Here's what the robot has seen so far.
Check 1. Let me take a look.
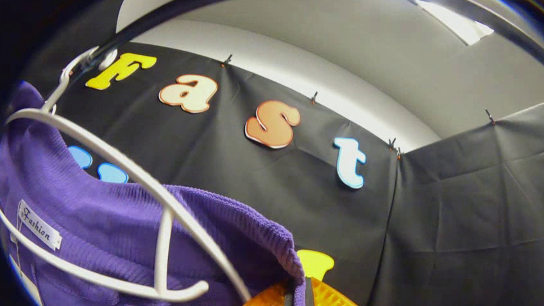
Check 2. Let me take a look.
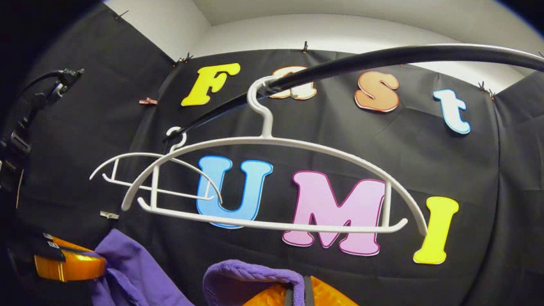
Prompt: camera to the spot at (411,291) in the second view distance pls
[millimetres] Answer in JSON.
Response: {"estimate_mm": 459}

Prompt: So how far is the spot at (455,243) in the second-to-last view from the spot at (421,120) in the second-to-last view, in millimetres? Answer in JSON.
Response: {"estimate_mm": 1989}

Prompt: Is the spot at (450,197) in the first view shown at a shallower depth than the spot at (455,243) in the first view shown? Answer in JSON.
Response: {"estimate": false}

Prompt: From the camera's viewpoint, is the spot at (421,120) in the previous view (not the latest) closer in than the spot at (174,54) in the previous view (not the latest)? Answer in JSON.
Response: {"estimate": false}

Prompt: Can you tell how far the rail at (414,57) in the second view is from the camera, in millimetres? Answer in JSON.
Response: {"estimate_mm": 115}

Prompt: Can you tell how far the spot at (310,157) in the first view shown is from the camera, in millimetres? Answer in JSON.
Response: {"estimate_mm": 804}

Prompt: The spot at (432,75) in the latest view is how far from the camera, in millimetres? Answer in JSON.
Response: {"estimate_mm": 761}

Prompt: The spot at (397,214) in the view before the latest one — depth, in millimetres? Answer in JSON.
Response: {"estimate_mm": 827}

